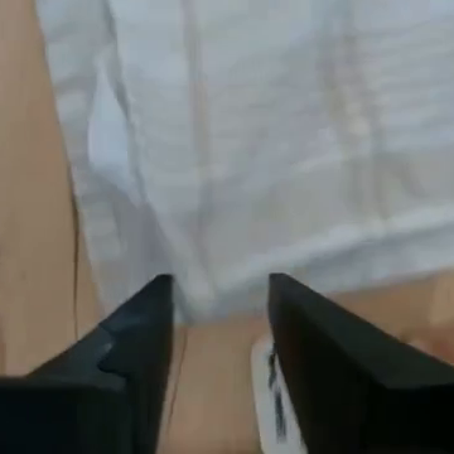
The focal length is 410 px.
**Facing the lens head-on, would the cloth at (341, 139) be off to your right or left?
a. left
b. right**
a

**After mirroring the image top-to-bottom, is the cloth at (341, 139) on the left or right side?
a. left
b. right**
b

